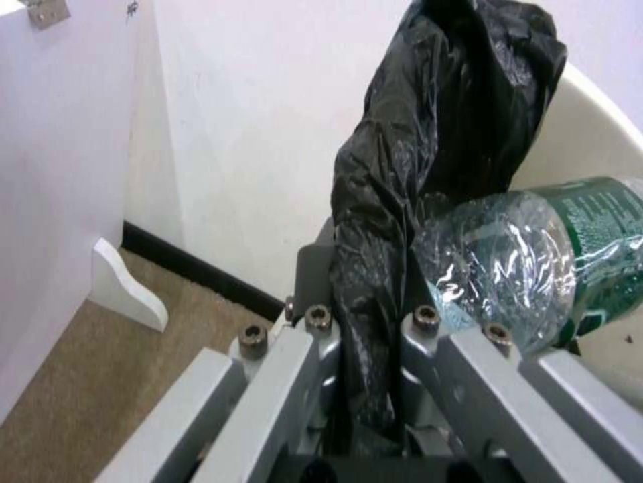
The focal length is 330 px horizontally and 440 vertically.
**Question:** Which is farther from the spot the photo was taken from, the surface at <84, 180> or the surface at <347, 304>? Answer in JSON.
**Answer:** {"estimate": "surface at <84, 180>"}

**Question:** how far away is the surface at <42, 265> from the surface at <145, 310>
Give it in millimetres. Answer in JSON.
**Answer:** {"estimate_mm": 199}

**Question:** Between the surface at <145, 310> and the surface at <267, 394>, which is further from where the shot was taken? Answer in JSON.
**Answer:** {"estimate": "surface at <145, 310>"}

**Question:** Say the depth of the surface at <270, 108>. Give it in millimetres. Answer in JSON.
**Answer:** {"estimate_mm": 522}

